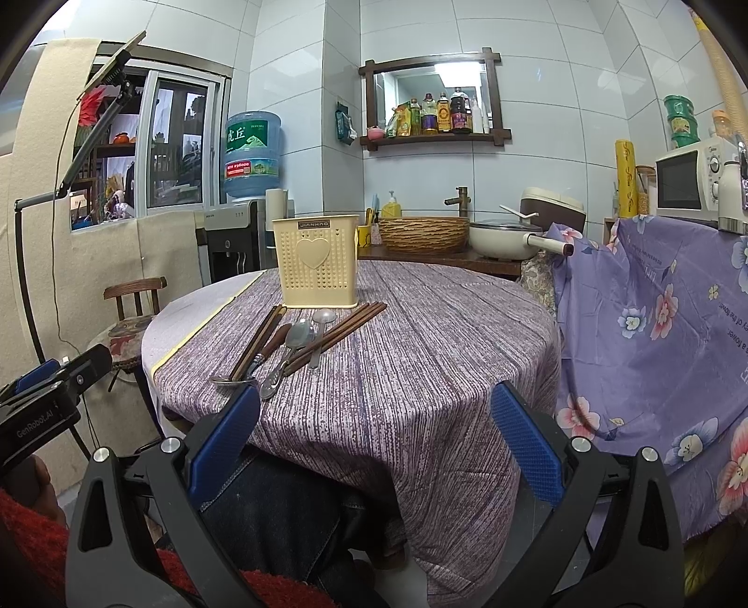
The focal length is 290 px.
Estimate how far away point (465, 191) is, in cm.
121.5
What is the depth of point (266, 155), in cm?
103.2
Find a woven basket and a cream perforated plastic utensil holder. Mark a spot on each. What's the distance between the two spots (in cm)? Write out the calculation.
Woven basket: at (414, 235), depth ≈ 102.7 cm
Cream perforated plastic utensil holder: at (315, 249), depth ≈ 45.2 cm
Difference across the image ≈ 28.7 cm
Depth difference = 102.7 - 45.2 = 57.5 cm
Total distance = √(difference across the image² + depth difference²) = √(28.7² + 57.5²) = 64.3 cm
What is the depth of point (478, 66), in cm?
103.8
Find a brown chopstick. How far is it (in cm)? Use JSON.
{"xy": [364, 315], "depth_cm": 43.3}
